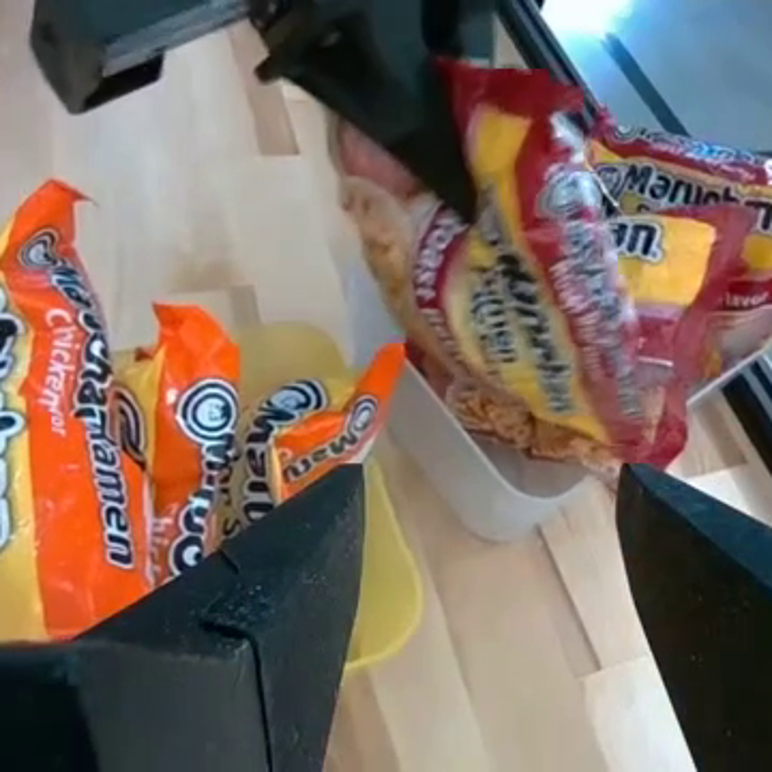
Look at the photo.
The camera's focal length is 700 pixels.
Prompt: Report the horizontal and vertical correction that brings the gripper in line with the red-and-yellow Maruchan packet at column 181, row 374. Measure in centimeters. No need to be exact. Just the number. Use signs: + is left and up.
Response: [7, 0]

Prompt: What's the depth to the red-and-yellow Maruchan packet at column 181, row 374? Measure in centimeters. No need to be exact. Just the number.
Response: 16

